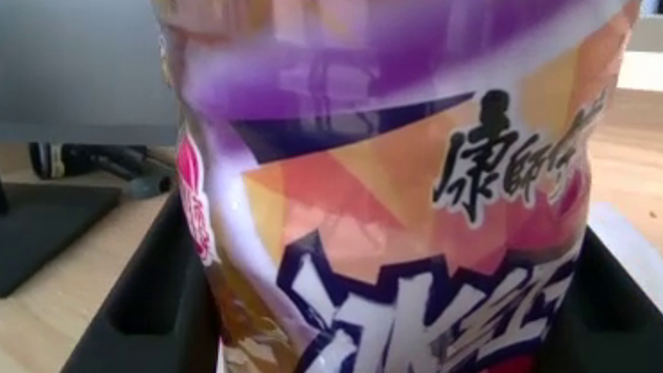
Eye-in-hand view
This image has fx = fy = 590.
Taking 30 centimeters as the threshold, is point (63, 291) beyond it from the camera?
Yes.

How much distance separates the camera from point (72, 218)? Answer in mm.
Point (72, 218) sits about 529 millimeters away.

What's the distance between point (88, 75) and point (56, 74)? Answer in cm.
Around 3.3 centimeters.

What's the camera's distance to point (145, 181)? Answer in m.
Its depth is about 0.590 meters.

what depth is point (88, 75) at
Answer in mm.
Approximately 457 millimeters.

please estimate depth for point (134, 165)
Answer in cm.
The depth is 63.1 centimeters.

